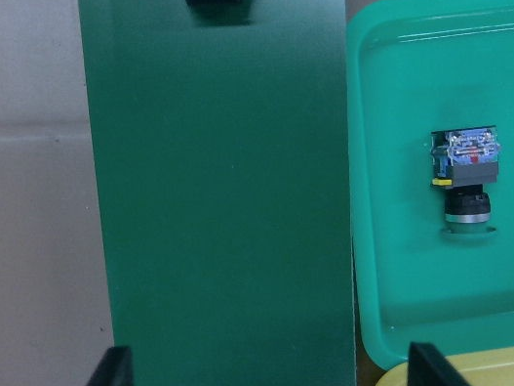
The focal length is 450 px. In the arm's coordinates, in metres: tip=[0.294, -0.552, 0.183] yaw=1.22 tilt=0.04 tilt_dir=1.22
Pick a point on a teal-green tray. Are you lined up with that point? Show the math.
Teal-green tray: at (443, 60)
Where the gripper would land: (247, 272)
Gap right in the picture ≈ 0.148 m
Gap up in the picture ≈ 0.135 m
Picture right, in the arm's axes = (cos(yaw), sin(yaw)) = (cos(1.22), sin(1.22)) = (0.344, 0.939)
Picture up, in the arm's axes = (-sin(yaw), cos(yaw)) = (-0.939, 0.344)
Move = gap right · picture right + gap up · picture up = 0.148 · (0.344, 0.939) + 0.135 · (-0.939, 0.344) = (-0.076, 0.185) m
Goal = tip + move = (0.294, -0.552) + (-0.076, 0.185) = (0.218, -0.367) m
Distance to move = √((-0.076)² + 0.185²) = 0.200 m
Lined up (within 0.02 m)? 0.200 ≥ 0.02, so no
